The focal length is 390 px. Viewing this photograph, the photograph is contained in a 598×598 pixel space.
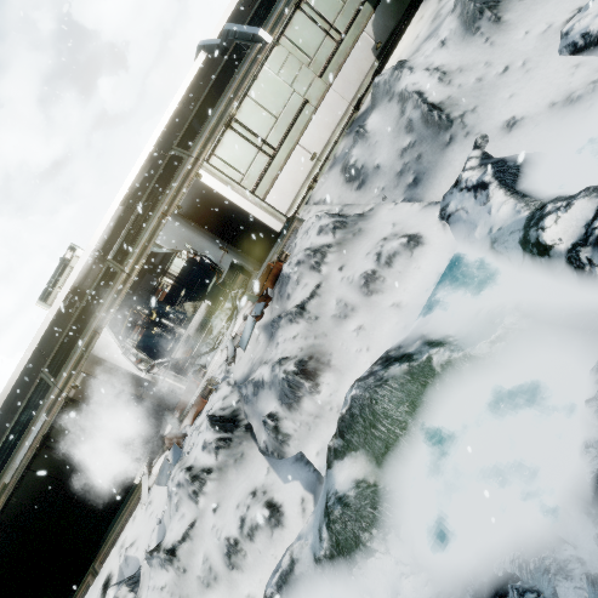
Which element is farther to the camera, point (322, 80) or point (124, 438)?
point (322, 80)

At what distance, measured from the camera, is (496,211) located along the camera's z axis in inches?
215

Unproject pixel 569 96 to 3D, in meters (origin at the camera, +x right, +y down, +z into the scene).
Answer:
(3.66, -2.74, 5.59)

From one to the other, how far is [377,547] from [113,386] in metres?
8.05

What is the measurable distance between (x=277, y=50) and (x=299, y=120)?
1.77 m

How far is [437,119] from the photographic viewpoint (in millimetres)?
7315

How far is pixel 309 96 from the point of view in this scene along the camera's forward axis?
10867mm

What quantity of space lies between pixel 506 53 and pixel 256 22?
38.8ft

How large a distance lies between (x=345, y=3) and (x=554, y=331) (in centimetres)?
1081

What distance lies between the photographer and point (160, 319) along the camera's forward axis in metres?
16.7

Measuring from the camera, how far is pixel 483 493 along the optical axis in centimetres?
394

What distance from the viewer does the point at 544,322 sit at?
4207 millimetres

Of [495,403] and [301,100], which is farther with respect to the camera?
[301,100]

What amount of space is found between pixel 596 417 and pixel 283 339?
4943 mm

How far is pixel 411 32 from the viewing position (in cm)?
1108

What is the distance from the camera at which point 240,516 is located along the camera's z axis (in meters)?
5.97

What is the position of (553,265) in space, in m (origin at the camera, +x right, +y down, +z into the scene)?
(2.78, -0.36, 4.40)

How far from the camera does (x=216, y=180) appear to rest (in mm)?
10444

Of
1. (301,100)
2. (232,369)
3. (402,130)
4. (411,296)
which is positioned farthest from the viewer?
(301,100)

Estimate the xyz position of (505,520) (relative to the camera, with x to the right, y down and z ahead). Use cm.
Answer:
(191, 207, 359)

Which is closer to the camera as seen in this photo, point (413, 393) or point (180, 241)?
point (413, 393)

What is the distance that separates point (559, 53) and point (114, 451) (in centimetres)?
1253

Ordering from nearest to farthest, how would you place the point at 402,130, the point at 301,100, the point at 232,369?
the point at 402,130 → the point at 232,369 → the point at 301,100
